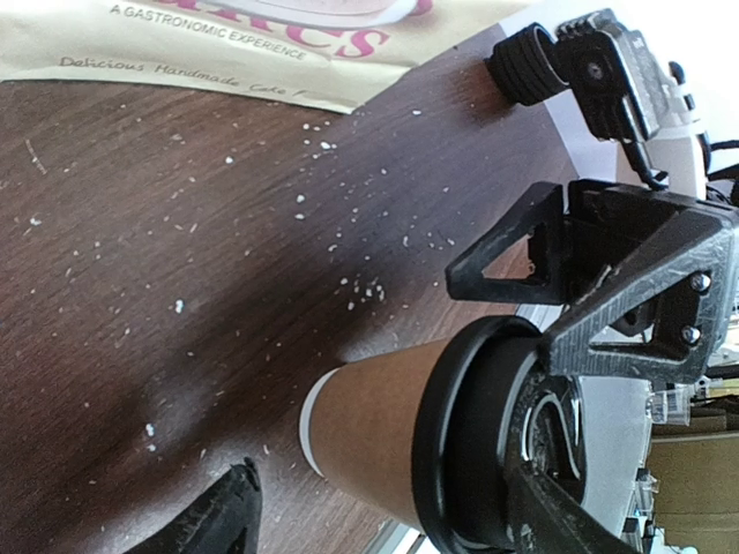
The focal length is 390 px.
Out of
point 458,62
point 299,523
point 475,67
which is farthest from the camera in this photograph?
point 475,67

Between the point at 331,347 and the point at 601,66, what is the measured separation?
0.176 metres

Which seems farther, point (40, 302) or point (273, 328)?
point (273, 328)

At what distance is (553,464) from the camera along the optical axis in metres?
0.114

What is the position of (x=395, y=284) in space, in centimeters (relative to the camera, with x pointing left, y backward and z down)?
(-0.9, -22.6, -0.2)

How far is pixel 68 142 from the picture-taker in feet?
0.378

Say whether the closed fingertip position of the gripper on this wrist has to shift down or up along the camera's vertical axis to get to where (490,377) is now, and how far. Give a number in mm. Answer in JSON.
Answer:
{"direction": "up", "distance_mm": 27}

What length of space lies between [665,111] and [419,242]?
16.5cm

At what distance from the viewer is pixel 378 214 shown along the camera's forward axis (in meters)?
0.227

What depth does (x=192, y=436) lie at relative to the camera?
13.5 centimetres

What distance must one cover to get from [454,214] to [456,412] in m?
0.203

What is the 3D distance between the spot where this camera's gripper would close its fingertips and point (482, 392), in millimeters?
37

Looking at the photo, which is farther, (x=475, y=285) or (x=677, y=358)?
(x=475, y=285)

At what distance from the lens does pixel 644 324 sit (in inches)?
5.81

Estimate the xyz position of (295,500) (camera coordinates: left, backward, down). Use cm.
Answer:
(4.0, -15.8, 9.8)

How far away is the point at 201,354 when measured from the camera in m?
0.144

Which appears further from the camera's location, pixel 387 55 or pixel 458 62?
pixel 458 62

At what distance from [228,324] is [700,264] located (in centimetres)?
18.1

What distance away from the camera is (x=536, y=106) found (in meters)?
0.485

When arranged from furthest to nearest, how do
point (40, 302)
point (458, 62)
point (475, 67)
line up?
point (475, 67) → point (458, 62) → point (40, 302)

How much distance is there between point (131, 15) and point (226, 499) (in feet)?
0.500

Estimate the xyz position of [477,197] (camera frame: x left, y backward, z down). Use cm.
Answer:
(-8.0, -30.9, -7.5)

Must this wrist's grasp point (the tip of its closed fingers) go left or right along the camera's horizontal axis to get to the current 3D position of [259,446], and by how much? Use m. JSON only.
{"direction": "left", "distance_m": 0.054}

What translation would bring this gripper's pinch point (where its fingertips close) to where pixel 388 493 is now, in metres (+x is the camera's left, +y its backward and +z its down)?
(-0.002, -0.017, 0.012)

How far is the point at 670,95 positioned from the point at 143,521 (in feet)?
0.889

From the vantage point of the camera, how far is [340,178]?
212mm

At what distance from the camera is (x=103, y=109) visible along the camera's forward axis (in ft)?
0.414
